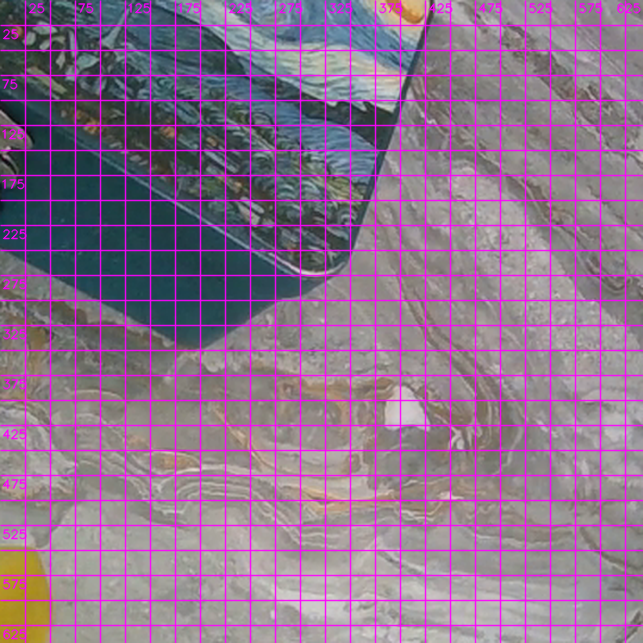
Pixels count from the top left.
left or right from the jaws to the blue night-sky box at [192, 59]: left
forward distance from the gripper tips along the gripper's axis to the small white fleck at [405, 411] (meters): 0.162
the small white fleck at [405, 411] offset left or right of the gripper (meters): right: 0.013
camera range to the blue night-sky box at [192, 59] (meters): 0.166
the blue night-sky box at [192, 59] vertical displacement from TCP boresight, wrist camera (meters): up: 0.054
